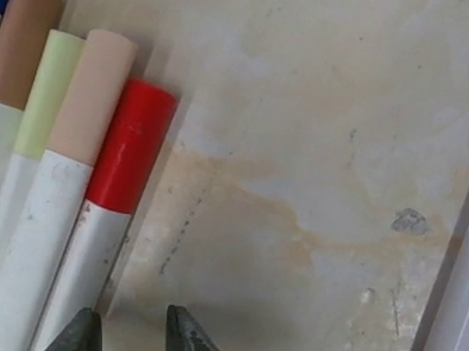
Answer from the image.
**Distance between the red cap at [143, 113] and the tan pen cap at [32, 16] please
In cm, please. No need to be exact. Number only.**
4

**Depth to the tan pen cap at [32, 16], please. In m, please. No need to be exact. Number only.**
0.14

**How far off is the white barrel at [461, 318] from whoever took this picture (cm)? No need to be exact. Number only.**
14

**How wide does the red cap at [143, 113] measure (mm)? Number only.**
13

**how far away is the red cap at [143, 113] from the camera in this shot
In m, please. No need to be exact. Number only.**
0.14

